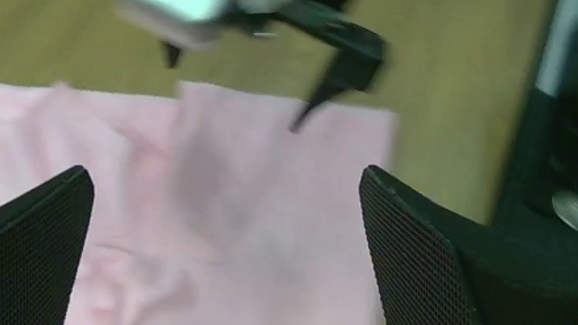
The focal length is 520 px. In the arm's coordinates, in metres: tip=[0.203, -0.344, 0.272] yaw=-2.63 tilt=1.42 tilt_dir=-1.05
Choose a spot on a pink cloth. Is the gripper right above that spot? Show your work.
Pink cloth: pixel (224, 305)
Going straight down, the gripper lands at: (255, 324)
Gap right in the picture ≈ -0.022 m
Gap up in the picture ≈ 0.012 m
Picture right, in the arm's axes = (cos(yaw), sin(yaw)) = (cos(-2.63), sin(-2.63)) = (-0.872, -0.490)
Picture up, in the arm's axes = (-sin(yaw), cos(yaw)) = (0.490, -0.872)
Move = gap right * picture right + gap up * picture up = -0.022 * (-0.872, -0.490) + 0.012 * (0.490, -0.872) = (0.025, 0.000) m
New position = tip + move = (0.203, -0.344) + (0.025, 0.000) = (0.228, -0.344) m
Length of the move = sqrt(0.025^2 + 0.000^2) = 0.025 m
Lined up (within 0.02 m)? 0.025 >= 0.02, so no
